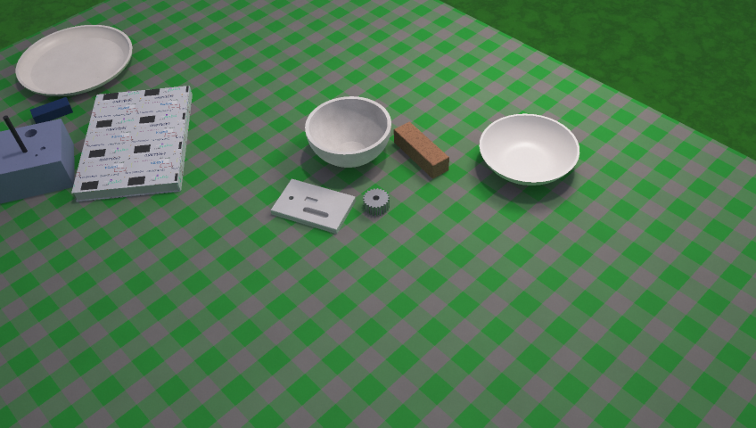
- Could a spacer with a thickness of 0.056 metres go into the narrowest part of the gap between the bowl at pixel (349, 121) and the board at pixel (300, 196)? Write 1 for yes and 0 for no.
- 0
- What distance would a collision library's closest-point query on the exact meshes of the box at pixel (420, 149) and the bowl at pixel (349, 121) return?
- 0.011 metres
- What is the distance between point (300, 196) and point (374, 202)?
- 0.099 metres
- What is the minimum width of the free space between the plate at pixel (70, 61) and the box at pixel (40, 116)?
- 0.006 metres
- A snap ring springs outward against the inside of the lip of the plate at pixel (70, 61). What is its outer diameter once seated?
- 0.173 metres
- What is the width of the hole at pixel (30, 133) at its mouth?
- 0.016 metres
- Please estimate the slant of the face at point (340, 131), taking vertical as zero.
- 46°
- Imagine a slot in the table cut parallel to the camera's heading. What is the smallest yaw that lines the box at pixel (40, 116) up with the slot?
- 63°
